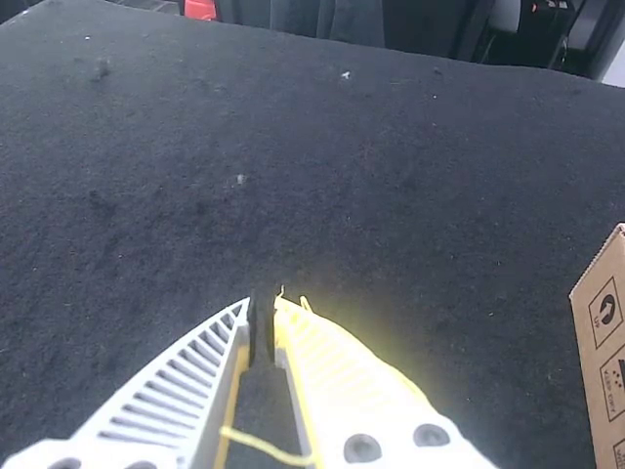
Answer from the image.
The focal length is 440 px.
Operator: From where the camera stands, is the surface at 349,136 or the cardboard box seen at 607,362 closer?
Robot: the cardboard box seen at 607,362
Operator: Which one is less deep in the scene, the surface at 127,322 or the surface at 518,245?
Robot: the surface at 127,322
Operator: When you look at this photo, can you tell me which of the two, the surface at 516,440 or the surface at 519,234, is positioned farther away from the camera that took it?
Robot: the surface at 519,234
Operator: Could you estimate how far the surface at 358,261 is from the camera? A rough figure will do.
Robot: 28 centimeters
